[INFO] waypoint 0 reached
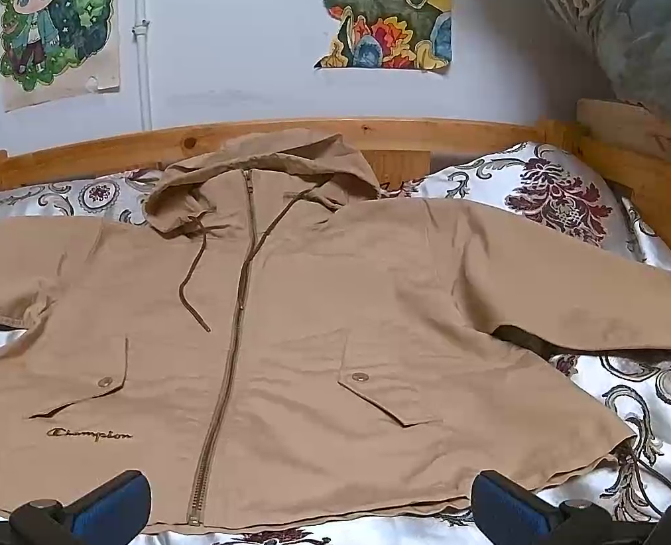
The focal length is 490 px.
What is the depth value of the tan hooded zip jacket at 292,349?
19.3 inches
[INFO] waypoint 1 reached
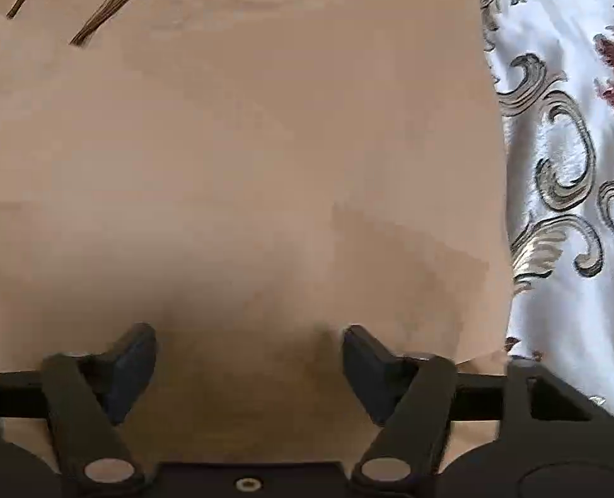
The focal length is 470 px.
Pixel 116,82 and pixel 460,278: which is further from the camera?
pixel 116,82
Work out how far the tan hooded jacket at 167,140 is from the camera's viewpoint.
9.0 inches
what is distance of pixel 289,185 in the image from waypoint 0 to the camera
28.1 inches
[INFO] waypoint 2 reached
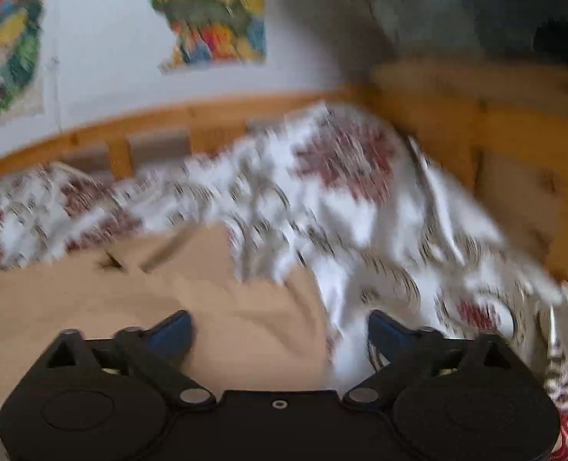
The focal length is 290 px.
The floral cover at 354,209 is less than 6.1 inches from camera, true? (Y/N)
N
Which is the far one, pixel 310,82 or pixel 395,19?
pixel 310,82
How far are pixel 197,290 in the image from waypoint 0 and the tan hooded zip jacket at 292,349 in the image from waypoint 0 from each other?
6.5 inches
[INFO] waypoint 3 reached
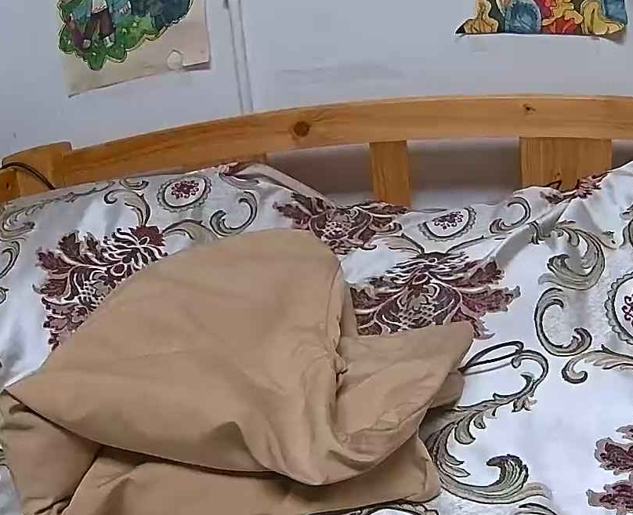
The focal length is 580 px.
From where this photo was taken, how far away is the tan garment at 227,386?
11.5 inches
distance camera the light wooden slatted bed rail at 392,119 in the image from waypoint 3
28.4 inches
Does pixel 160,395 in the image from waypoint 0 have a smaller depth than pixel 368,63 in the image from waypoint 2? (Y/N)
Y
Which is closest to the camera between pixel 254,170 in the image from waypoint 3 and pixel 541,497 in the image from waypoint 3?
pixel 541,497 in the image from waypoint 3
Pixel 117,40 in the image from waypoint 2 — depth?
18.7 inches
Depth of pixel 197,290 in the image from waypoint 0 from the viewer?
22.9 inches
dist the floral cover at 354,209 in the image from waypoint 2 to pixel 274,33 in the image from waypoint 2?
19.0 inches
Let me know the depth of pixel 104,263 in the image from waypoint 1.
7.5 inches
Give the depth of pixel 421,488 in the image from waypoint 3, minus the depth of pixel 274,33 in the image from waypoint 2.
-9.5 inches
